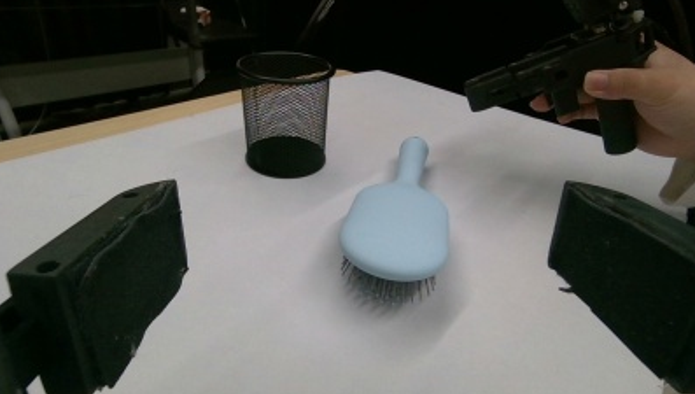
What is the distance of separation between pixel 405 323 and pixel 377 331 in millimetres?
20

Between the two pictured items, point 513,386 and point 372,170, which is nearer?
point 513,386

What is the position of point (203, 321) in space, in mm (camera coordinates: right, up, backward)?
(-87, -75, -229)

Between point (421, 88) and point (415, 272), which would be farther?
point (421, 88)

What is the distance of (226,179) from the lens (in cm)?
36.1

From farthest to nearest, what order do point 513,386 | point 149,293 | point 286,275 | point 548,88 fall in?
point 548,88 → point 286,275 → point 513,386 → point 149,293

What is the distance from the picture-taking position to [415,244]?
0.243m

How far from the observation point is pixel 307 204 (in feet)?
1.115

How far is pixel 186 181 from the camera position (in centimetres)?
35.1

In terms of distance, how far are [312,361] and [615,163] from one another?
18.44 inches

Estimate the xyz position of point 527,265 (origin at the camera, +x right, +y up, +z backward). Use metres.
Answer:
(0.142, -0.054, -0.301)

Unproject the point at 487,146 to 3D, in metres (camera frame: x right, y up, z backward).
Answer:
(0.178, 0.065, -0.485)

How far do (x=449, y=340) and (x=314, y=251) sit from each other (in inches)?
4.49

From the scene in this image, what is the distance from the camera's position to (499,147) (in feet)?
1.593

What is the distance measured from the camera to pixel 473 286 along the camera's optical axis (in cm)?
27.6

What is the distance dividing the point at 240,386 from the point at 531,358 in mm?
170

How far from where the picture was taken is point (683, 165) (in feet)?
1.059

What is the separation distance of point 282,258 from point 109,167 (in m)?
0.209

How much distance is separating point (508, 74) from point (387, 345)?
0.811 ft

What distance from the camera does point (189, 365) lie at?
20.5 centimetres

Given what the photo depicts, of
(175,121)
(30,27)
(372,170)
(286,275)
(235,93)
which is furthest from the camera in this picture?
(30,27)

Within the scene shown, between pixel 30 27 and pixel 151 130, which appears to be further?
pixel 30 27

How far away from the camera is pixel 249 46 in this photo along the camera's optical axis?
1.996 meters
